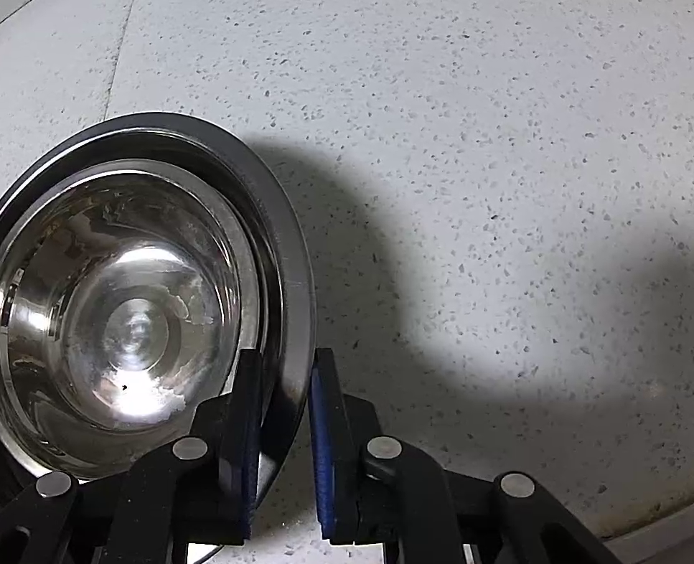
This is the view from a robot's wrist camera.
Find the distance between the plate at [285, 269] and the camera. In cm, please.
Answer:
12.3 cm
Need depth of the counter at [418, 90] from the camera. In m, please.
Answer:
0.194 m
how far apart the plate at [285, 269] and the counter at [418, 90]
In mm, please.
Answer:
123 mm
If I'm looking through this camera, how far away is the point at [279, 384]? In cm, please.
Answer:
11.5 cm
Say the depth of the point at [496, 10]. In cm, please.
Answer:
20.1 cm
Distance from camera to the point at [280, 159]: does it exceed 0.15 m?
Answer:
yes
